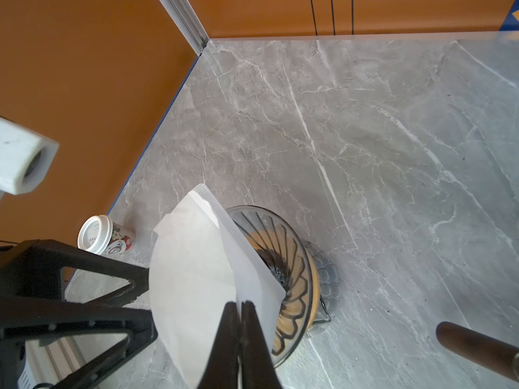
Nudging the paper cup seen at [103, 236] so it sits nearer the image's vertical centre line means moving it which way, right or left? right
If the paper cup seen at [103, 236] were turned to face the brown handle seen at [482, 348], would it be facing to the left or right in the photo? right
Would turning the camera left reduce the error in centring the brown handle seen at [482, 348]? no
